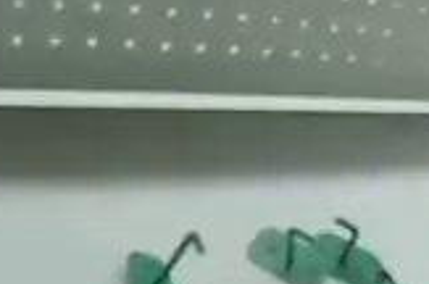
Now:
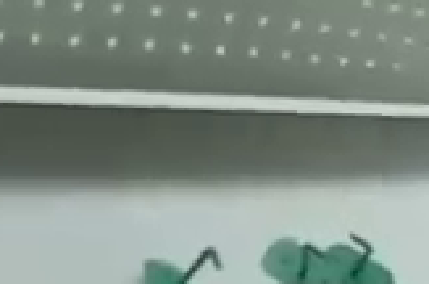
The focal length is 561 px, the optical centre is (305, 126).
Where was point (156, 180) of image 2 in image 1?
[140, 177]
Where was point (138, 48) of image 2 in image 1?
[118, 48]
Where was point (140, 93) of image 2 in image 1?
[123, 94]
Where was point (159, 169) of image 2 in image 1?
[143, 167]
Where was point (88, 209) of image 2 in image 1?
[72, 206]
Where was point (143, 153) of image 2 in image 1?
[127, 152]
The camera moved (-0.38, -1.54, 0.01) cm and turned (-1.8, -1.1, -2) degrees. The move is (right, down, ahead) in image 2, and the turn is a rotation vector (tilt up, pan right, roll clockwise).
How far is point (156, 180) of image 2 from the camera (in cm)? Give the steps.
Match in image 1: (140, 177)
Lens distortion: too large to triangulate
Depth by eye ≈ 33.9 cm
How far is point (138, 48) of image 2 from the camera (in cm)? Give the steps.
Match in image 1: (118, 48)
Lens distortion: too large to triangulate
Depth by eye ≈ 36.7 cm
